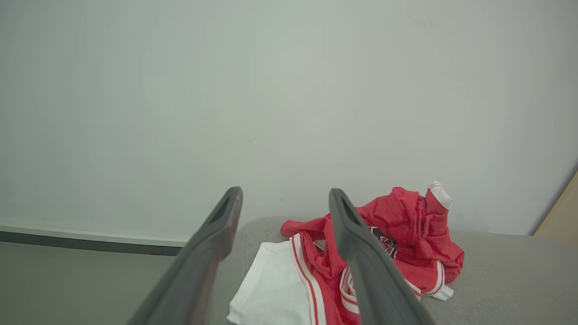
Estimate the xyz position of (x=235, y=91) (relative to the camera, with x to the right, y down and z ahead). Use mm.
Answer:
(-135, -232, 564)

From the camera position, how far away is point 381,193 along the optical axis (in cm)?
78.1

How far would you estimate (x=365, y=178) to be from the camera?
0.74 metres

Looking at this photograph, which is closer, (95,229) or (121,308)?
(121,308)

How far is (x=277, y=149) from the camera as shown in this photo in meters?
0.65

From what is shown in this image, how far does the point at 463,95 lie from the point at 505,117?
0.21m

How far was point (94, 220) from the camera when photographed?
2.130 feet

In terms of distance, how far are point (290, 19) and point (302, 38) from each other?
5.0cm

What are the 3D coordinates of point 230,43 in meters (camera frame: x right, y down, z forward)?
(-0.136, -0.331, 0.518)

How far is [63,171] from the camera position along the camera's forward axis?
22.60 inches

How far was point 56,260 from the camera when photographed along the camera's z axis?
0.62 meters

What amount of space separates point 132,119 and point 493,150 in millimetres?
1167

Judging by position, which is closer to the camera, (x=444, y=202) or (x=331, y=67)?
(x=444, y=202)

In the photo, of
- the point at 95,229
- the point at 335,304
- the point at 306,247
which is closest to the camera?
the point at 335,304

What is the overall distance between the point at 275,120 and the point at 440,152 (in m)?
0.58

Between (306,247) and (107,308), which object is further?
(107,308)

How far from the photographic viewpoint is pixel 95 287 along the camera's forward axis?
58.7 cm

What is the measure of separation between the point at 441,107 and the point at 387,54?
255 mm

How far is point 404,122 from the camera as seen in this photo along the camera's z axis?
2.217 ft

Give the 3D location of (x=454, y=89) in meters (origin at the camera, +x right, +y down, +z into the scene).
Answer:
(0.504, -0.282, 0.649)

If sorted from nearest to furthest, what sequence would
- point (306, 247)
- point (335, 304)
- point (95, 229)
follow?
point (335, 304) → point (306, 247) → point (95, 229)

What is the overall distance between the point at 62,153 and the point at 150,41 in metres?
0.38

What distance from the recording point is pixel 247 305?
0.946ft
